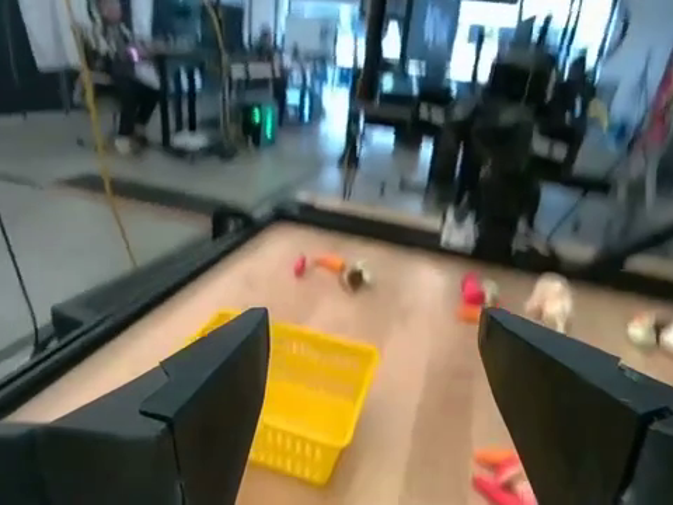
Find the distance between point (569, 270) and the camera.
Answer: 67.9 centimetres
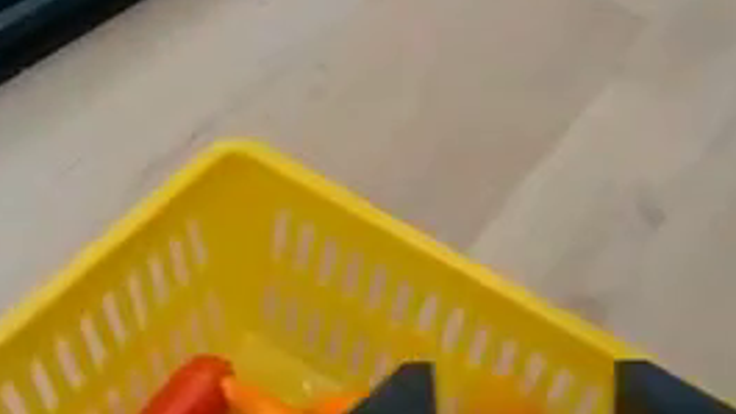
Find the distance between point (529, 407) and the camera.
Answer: 20.5 centimetres
